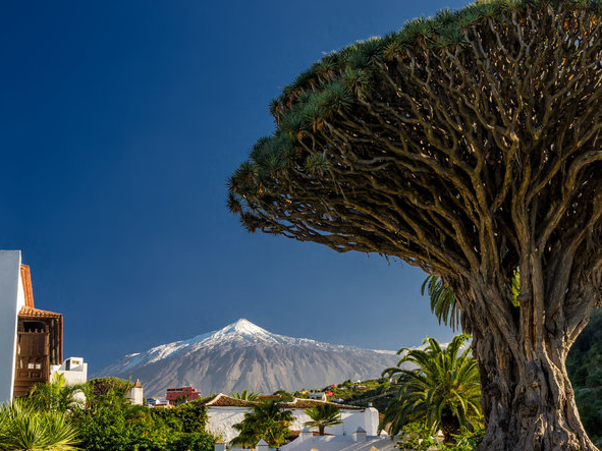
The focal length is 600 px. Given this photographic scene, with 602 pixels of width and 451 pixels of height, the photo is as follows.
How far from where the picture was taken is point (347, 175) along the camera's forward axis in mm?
12148

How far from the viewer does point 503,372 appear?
1128 cm

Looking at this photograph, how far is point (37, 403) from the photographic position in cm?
2054

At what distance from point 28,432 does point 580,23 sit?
14.3 metres

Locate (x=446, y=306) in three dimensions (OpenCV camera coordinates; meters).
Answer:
(5.32, 2.97, 21.96)

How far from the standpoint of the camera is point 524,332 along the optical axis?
11125 mm

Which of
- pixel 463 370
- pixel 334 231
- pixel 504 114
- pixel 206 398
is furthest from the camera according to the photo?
pixel 206 398

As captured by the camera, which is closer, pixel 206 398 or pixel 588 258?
pixel 588 258

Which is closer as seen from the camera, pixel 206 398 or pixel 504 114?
pixel 504 114

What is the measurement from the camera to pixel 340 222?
1305 cm

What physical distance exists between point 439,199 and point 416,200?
0.52m

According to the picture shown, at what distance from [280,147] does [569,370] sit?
4239 centimetres

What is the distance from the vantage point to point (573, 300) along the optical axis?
11.6m

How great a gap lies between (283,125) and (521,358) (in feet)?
21.0

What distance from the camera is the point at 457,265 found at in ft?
39.2

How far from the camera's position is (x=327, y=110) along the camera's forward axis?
1127cm

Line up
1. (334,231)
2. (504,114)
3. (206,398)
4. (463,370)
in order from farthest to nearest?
(206,398), (463,370), (334,231), (504,114)

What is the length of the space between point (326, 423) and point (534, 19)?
868 inches

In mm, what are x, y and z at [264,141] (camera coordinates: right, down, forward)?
(-836, -1935, 13855)

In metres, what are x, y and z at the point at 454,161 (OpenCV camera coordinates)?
(2.91, -1.21, 11.37)

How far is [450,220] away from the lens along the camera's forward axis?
463 inches

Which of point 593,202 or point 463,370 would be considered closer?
point 593,202

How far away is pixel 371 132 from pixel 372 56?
159cm
